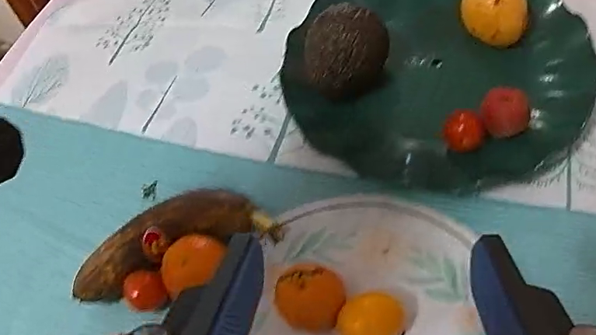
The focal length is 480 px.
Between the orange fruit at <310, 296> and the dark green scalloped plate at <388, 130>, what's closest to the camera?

Looks like the orange fruit.

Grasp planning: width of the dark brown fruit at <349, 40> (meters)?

0.060 m wide.

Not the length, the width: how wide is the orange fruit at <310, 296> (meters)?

About 0.038 m across.

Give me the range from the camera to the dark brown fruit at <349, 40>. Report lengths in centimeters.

Close to 33.0 cm.

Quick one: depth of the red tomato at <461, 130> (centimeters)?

About 30.2 cm from the camera.

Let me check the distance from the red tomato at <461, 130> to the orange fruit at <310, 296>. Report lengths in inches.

Close to 5.5 in.

